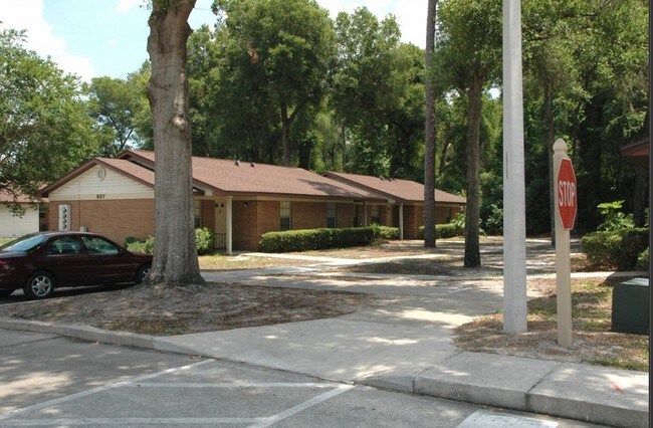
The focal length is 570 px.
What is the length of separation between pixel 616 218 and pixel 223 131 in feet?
86.5

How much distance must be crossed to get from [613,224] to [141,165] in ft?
70.5

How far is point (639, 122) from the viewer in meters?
33.2

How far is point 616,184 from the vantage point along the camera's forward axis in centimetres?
4012

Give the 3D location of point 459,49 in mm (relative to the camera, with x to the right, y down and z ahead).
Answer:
(3639, -4490, 15523)

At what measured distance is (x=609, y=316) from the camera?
909cm

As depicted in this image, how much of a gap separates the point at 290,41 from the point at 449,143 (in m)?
20.6

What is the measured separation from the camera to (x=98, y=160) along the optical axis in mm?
26562

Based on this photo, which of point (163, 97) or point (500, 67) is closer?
point (163, 97)

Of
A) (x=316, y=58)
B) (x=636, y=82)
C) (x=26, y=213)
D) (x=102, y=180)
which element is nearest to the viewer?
(x=636, y=82)

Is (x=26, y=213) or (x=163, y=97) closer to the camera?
(x=163, y=97)

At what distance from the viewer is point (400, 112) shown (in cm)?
4578

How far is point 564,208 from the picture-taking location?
6773 millimetres

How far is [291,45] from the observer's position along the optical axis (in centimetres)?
3675

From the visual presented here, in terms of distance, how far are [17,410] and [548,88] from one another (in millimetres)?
22166

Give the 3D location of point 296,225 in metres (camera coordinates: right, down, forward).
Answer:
(-1.53, 0.60, 29.25)

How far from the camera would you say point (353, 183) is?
1455 inches

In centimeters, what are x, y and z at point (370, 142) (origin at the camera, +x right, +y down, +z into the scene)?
(375, -616, 4869)

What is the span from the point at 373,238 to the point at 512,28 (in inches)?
1022

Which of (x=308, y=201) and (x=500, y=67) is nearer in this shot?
(x=500, y=67)

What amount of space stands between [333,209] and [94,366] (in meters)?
25.8

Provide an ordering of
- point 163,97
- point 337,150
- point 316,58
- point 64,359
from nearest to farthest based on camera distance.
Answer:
point 64,359 < point 163,97 < point 316,58 < point 337,150

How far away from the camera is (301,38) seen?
36781 millimetres
